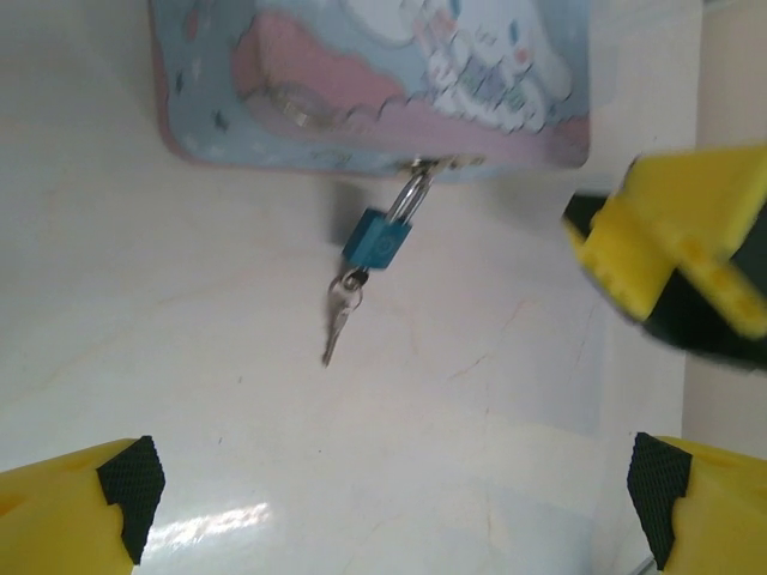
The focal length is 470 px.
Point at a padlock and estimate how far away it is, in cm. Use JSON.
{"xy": [376, 240], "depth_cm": 19.9}
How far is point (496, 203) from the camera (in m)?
0.298
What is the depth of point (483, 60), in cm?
15.9
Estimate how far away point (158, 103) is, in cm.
15.8
